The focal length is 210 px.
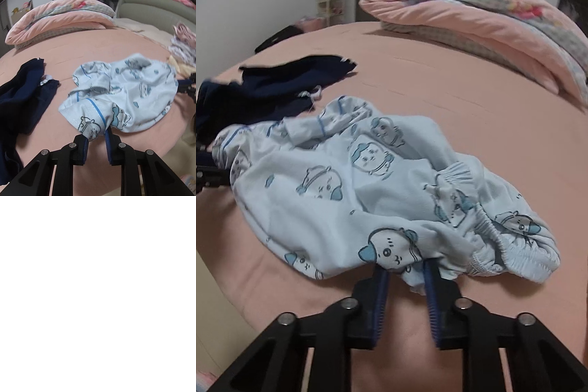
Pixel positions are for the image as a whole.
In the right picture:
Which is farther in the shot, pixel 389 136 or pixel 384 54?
pixel 384 54

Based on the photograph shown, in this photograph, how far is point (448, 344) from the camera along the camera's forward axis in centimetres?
6.0

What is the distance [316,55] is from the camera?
13.69 inches

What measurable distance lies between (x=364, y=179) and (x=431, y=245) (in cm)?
7.0

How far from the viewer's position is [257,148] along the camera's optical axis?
184 mm

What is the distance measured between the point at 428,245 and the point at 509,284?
0.314ft

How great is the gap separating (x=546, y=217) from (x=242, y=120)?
461 mm

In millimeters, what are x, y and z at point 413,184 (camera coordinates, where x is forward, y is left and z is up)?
(137, -14, 8)

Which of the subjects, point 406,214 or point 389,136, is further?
point 389,136

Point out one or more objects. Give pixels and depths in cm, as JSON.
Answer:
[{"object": "elastic waistband", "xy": [517, 247], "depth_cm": 13.1}]

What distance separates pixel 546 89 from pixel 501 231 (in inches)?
27.09

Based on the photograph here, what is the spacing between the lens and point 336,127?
21.9cm

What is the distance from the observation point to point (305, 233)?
0.143m

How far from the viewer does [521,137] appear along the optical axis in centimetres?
28.9

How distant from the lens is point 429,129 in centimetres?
16.5

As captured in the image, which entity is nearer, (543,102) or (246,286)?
(246,286)

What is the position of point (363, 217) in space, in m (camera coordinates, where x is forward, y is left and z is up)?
(0.128, 0.018, -0.013)

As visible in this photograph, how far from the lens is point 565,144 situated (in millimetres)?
296
